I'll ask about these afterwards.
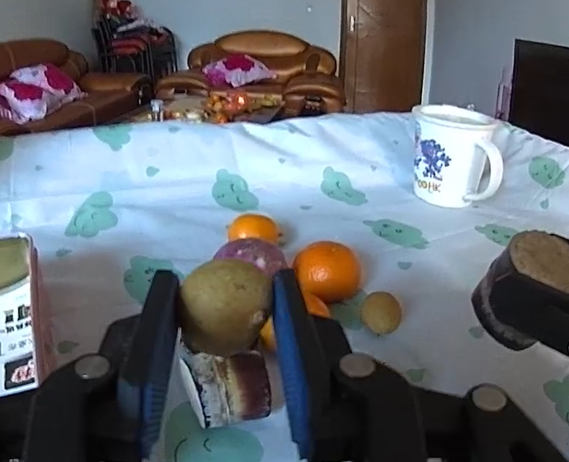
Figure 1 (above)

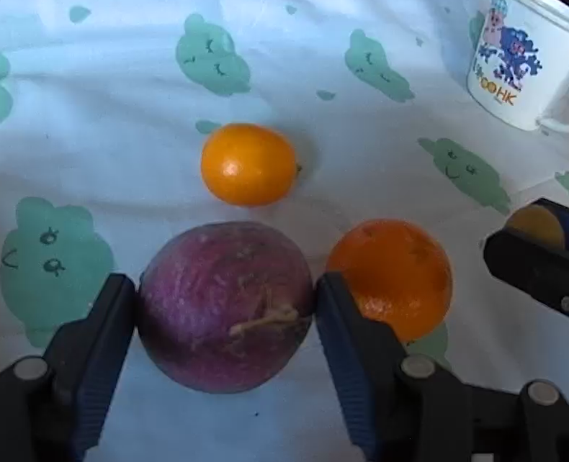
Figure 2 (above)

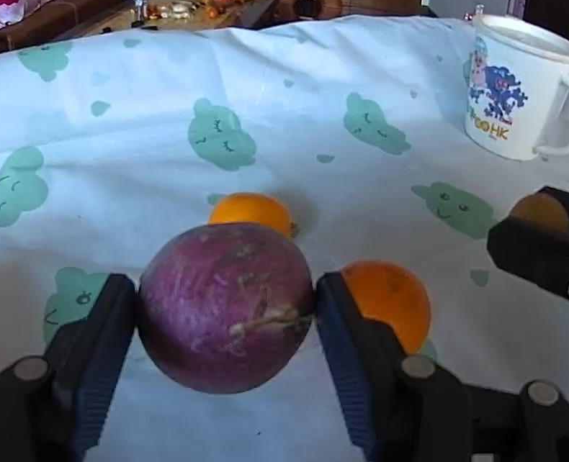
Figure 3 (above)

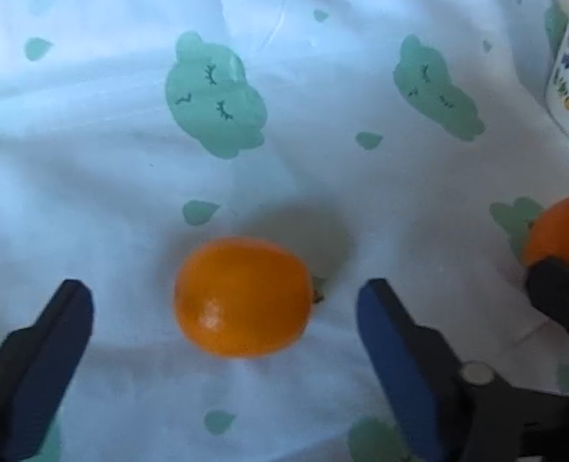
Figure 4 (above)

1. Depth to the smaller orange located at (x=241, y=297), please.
About 0.115 metres.
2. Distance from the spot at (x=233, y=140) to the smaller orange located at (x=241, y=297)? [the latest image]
About 0.090 metres.
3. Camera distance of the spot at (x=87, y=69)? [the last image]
About 0.178 metres.
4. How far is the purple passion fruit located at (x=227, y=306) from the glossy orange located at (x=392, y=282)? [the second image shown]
About 0.064 metres.
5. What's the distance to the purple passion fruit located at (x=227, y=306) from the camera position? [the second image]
About 0.100 metres.
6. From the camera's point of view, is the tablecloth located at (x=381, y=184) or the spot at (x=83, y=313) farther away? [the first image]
The tablecloth located at (x=381, y=184).
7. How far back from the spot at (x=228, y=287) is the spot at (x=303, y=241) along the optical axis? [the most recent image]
About 0.044 metres.
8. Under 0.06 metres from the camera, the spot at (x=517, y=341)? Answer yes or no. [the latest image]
No.
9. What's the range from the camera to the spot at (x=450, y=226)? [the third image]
About 0.247 metres.
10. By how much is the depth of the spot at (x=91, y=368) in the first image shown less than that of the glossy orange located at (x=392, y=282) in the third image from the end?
0.064 metres.
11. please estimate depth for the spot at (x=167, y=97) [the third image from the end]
About 0.224 metres.
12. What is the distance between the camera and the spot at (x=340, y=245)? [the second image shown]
About 0.156 metres.
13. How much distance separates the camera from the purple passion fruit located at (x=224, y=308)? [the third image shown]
About 0.100 metres.
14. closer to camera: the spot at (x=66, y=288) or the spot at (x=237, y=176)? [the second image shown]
The spot at (x=66, y=288).
